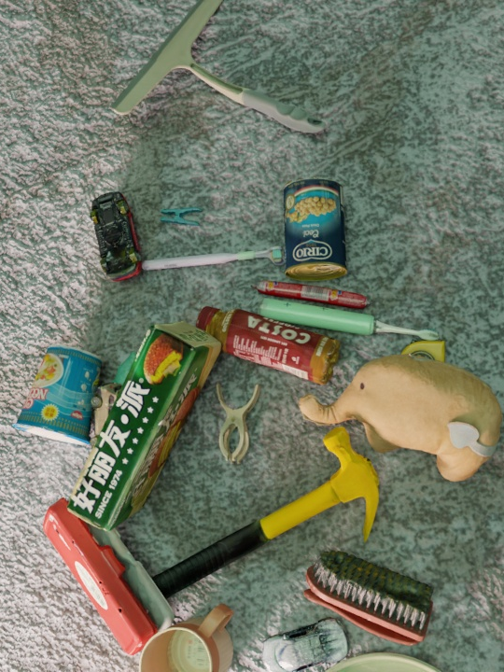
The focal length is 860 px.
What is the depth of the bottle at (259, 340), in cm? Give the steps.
Opposite edges: (197, 317), (335, 363)
True span parallel to the image plane ~ 17.8 cm
Span in the image = sqrt((335 - 197)**2 + (363 - 317)**2) = 145 px
Distance = focal length * true span / span in the image = 860 * 17.8 / 145 = 105.6 cm
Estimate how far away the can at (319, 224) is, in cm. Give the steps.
Opposite edges: (314, 179), (316, 280)
True span parallel to the image plane ~ 12.4 cm
Span in the image = sqrt((316 - 314)**2 + (280 - 179)**2) = 101 px
Distance = focal length * true span / span in the image = 860 * 12.4 / 101 = 105.6 cm
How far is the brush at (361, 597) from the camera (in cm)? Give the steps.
Opposite edges: (306, 571), (429, 621)
True span parallel to the image plane ~ 15.0 cm
Span in the image = sqrt((429 - 306)**2 + (621 - 571)**2) = 133 px
Distance = focal length * true span / span in the image = 860 * 15.0 / 133 = 97.0 cm
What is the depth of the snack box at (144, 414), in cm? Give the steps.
Opposite edges: (193, 325), (92, 525)
True span parallel to the image plane ~ 26.2 cm
Span in the image = sqrt((193 - 92)**2 + (525 - 325)**2) = 224 px
Distance = focal length * true span / span in the image = 860 * 26.2 / 224 = 100.6 cm
